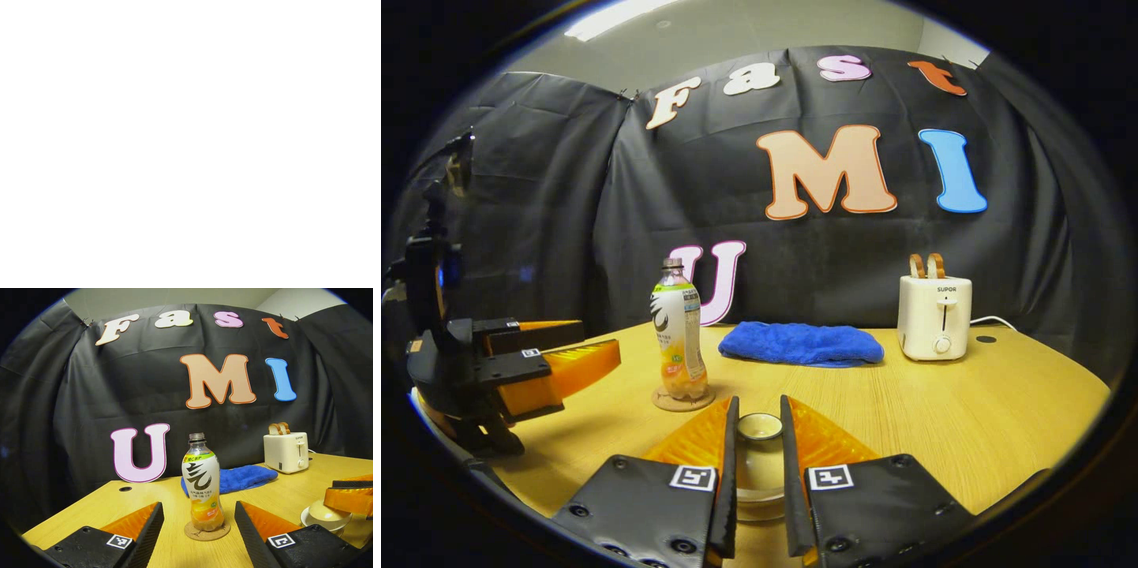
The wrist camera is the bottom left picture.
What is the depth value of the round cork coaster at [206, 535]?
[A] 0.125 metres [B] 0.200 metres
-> B
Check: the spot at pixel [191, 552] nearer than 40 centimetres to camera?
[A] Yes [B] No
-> A
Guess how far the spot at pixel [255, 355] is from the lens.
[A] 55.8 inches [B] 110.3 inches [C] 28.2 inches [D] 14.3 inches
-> C
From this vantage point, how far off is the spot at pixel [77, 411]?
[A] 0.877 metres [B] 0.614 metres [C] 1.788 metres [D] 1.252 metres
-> B
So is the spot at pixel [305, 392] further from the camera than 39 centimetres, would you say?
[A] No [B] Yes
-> B
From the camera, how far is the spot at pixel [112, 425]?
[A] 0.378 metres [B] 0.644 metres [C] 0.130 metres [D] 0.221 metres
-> B
